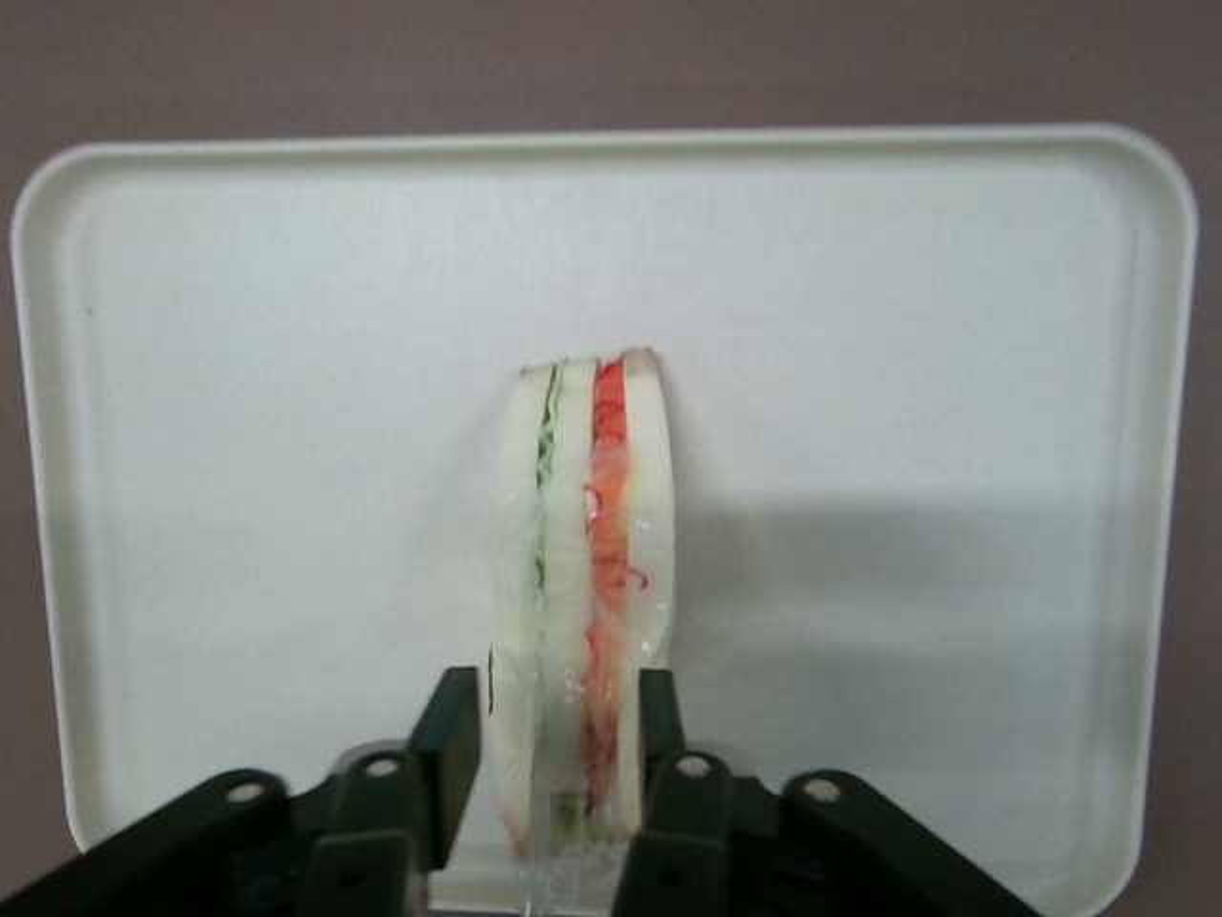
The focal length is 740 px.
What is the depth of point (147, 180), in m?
0.250
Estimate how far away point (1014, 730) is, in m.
0.256
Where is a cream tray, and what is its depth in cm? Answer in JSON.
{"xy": [919, 342], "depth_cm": 24.3}
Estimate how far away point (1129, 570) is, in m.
0.247
